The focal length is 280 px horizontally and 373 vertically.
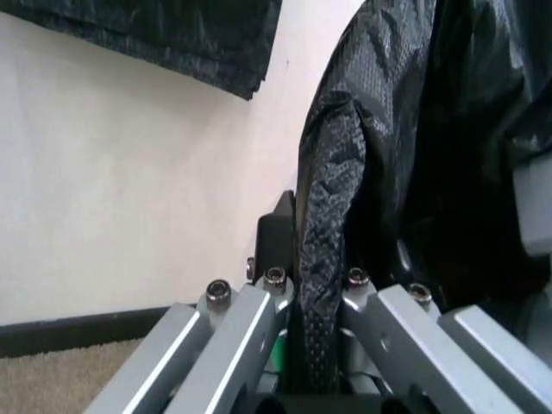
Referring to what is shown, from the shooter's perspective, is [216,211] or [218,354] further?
[216,211]

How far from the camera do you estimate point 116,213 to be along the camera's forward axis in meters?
0.44

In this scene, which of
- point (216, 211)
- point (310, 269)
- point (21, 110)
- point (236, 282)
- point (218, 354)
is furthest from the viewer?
point (236, 282)

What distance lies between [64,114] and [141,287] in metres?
0.26

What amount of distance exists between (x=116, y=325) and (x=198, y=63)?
39.6cm

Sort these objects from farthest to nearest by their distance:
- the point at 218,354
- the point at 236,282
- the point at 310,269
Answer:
the point at 236,282
the point at 310,269
the point at 218,354

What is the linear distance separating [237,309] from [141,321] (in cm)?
54.1

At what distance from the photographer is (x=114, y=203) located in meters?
0.43

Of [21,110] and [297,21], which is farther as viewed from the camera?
[297,21]

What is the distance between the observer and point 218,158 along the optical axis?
0.48 metres

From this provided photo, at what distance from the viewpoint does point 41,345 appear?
0.47 meters

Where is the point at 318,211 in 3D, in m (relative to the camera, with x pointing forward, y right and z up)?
(0.093, 0.015, -0.001)

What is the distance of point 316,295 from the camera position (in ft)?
0.29

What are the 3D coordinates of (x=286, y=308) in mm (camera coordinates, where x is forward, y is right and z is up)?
(89, 4, -24)

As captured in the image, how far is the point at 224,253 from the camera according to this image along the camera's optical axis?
568 millimetres

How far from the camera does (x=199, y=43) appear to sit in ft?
1.11

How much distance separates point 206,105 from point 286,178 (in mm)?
193

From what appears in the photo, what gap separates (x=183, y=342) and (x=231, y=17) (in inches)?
12.94

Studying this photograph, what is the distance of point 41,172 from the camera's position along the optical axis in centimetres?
37.3

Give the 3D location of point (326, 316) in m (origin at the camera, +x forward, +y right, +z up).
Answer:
(0.087, 0.016, -0.025)

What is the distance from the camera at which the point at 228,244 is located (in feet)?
1.85

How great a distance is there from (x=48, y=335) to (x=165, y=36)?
0.42 m

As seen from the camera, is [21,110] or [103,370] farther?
[103,370]
